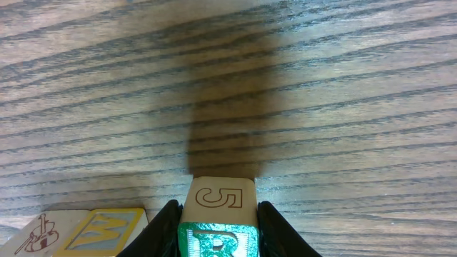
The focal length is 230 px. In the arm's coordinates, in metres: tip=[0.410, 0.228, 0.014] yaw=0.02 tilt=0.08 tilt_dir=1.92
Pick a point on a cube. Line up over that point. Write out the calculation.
Cube: pixel (217, 198)
Where the gripper would land: (225, 212)
Error right in the picture ≈ -0.004 m
Error up in the picture ≈ 0.005 m
Picture right, in the arm's axes = (cos(yaw), sin(yaw)) = (cos(0.02), sin(0.02)) = (1.000, 0.020)
Picture up, in the arm's axes = (-sin(yaw), cos(yaw)) = (-0.020, 1.000)
Move = error right × picture right + error up × picture up = -0.004 × (1.000, 0.020) + 0.005 × (-0.020, 1.000) = (-0.004, 0.005) m
New position = tip + move = (0.410, 0.228) + (-0.004, 0.005) = (0.406, 0.233) m
Length of the move = √((-0.004)² + 0.005²) = 0.006 m
Lined up before moving (within 0.02 m)? 0.006 < 0.02, so yes
